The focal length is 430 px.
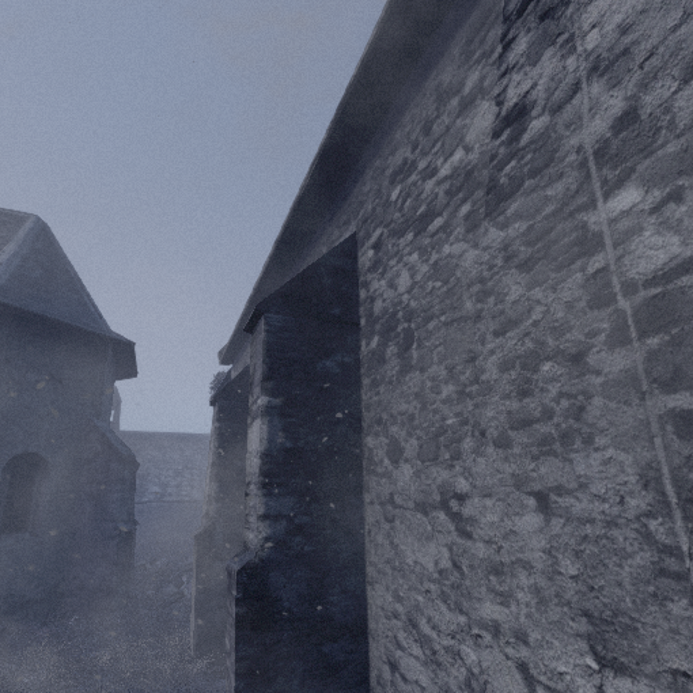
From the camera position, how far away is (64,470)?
10.7 m

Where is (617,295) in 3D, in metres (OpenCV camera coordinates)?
(1.32, -0.24, 2.15)

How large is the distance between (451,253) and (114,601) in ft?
37.4

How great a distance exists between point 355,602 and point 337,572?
33 cm

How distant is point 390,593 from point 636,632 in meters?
2.23

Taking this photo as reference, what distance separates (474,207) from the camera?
3.27 m

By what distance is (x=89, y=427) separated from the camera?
1132cm

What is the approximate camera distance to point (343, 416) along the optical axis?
4.54 m

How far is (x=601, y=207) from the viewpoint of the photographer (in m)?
2.30

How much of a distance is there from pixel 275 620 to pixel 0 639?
7831mm

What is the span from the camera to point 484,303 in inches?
120

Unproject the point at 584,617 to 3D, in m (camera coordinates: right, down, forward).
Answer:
(1.17, 1.33, 2.06)

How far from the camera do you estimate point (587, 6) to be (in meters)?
2.57

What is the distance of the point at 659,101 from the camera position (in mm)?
2101

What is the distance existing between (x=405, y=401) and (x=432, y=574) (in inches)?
54.9

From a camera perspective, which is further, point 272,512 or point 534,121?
point 272,512

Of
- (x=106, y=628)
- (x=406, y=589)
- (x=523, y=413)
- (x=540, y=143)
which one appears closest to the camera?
(x=523, y=413)

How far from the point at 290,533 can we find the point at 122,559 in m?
9.00

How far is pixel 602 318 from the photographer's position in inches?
86.8

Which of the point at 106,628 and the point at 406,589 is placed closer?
the point at 406,589

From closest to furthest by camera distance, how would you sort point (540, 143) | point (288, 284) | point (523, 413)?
point (523, 413) → point (540, 143) → point (288, 284)

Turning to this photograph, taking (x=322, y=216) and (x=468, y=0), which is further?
(x=322, y=216)

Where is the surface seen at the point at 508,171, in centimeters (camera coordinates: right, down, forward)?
(108, -115, 298)
